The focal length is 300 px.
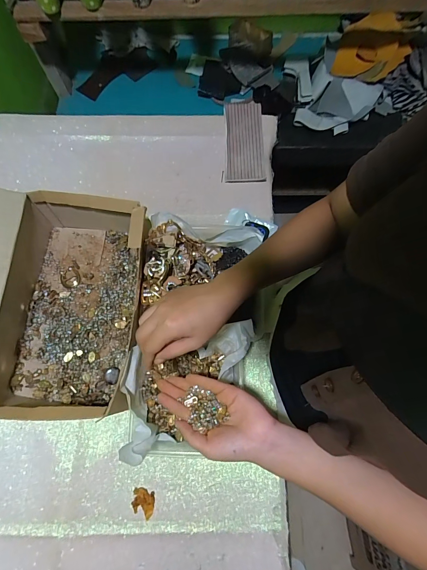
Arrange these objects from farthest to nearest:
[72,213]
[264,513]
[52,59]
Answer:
1. [52,59]
2. [72,213]
3. [264,513]

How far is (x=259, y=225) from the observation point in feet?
1.927

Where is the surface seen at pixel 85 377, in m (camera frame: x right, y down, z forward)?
(-0.213, 0.153, 0.500)

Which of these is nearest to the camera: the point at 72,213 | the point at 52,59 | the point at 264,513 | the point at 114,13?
the point at 264,513

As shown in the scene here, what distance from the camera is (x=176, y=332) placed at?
12.71 inches

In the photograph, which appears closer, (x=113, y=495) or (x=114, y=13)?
(x=113, y=495)

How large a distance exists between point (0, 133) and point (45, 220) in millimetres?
242

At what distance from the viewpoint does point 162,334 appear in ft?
1.061

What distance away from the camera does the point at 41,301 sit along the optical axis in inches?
21.20

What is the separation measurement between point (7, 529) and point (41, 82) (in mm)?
1000

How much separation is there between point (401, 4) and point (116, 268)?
751 millimetres

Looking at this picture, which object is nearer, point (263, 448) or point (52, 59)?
point (263, 448)

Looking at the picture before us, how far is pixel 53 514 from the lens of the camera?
0.448m

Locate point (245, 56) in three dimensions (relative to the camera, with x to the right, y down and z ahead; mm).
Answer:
(88, -624, 834)

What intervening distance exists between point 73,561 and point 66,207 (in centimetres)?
53.9

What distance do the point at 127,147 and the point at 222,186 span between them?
8.61 inches

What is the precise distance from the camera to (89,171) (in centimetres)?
61.6

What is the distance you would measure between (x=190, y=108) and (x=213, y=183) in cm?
38.8

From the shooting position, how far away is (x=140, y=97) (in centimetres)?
85.7

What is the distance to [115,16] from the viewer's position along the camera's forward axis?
61.5cm

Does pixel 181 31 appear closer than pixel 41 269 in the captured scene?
No

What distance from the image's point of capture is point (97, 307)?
0.537 m

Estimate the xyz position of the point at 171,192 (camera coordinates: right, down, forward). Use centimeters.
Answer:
(-8.6, -18.7, 61.7)
